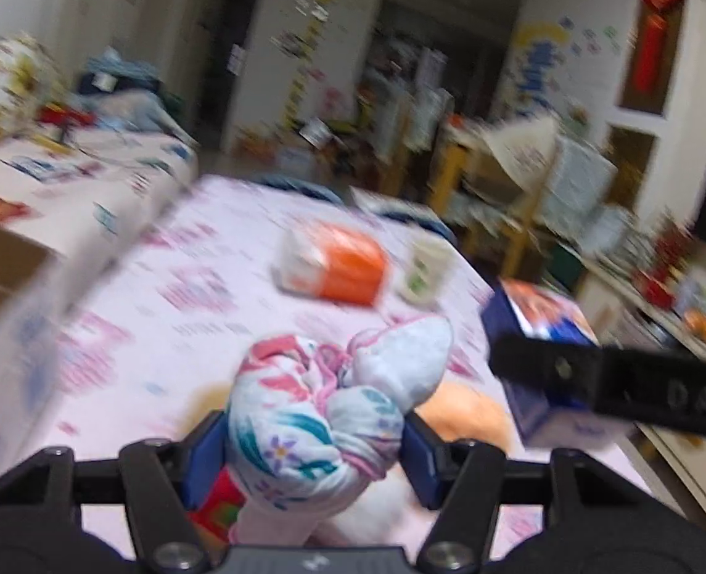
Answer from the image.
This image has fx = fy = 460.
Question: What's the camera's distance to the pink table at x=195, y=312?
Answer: 411 mm

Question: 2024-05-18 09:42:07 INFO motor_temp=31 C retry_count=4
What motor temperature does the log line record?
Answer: The log line records a motor temperature of 31 C.

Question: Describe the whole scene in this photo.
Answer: A black gripper with blue pads holds a knotted bundle of flower-patterned cloth above a table with a pale pink patterned cover. Other items sit on the table, and the cluttered room behind it has chairs, a bed-like surface on the left and decorations on the walls. The picture is somewhat blurry.

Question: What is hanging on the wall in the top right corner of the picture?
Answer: A red hanging decoration

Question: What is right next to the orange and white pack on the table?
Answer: A pale paper cup

